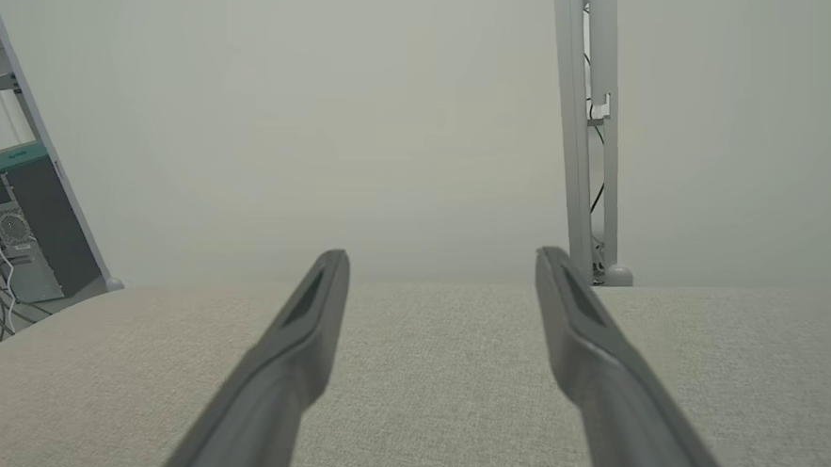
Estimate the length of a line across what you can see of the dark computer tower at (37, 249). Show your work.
True size ≈ 41.0 cm
Endpoints: (2, 170), (59, 298)
Size in the image = √((59 − 2)² + (298 − 170)²) = 140 px
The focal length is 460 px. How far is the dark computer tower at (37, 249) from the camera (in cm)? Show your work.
Distance = focal length × true size ÷ size in the image = 460 × 41.0 ÷ 140 = 134.7 cm
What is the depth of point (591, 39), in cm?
63.3
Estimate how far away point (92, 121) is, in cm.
84.3
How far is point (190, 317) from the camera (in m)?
0.496
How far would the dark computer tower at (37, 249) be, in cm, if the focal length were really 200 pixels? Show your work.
Distance = focal length × true size ÷ size in the image = 200 × 41.0 ÷ 140 = 58.6 cm
